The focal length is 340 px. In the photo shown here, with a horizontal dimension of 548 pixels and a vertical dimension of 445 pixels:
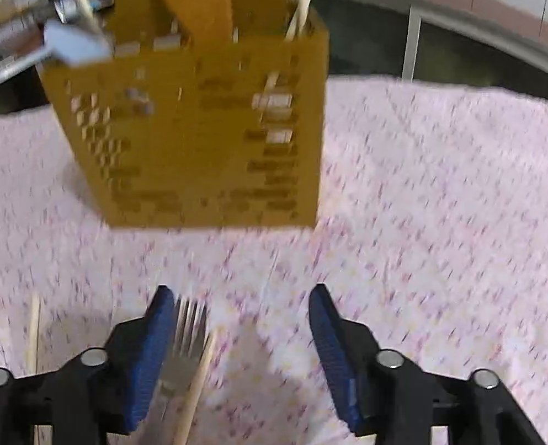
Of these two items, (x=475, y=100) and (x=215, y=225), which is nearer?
(x=215, y=225)

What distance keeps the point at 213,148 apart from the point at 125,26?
114 millimetres

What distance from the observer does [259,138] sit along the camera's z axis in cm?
17.8

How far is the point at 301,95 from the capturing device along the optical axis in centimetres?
16.0

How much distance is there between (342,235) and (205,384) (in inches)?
5.00

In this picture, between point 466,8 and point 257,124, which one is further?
point 466,8

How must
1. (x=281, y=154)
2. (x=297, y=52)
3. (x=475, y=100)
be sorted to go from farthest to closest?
(x=475, y=100) → (x=281, y=154) → (x=297, y=52)

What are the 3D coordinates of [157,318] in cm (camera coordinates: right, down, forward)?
(-3.5, 2.9, 9.6)

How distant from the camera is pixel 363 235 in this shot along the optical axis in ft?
0.733

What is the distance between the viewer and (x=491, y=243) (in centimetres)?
21.2

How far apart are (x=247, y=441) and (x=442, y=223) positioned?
0.190 metres

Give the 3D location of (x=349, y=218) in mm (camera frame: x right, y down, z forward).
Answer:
(52, -2, 233)

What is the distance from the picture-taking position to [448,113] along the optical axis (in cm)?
32.2

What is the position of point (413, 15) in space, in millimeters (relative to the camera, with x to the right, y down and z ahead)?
(437, -609, 824)

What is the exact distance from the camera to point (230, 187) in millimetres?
204

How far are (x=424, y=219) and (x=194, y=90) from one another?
0.177 meters

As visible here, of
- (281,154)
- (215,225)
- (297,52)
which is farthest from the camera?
(215,225)

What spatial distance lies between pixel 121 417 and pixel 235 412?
0.109m

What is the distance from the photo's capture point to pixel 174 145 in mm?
180

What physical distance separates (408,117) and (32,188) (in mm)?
372

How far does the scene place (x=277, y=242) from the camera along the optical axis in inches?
8.77

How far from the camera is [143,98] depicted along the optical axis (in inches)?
6.16

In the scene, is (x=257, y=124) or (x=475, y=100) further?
(x=475, y=100)
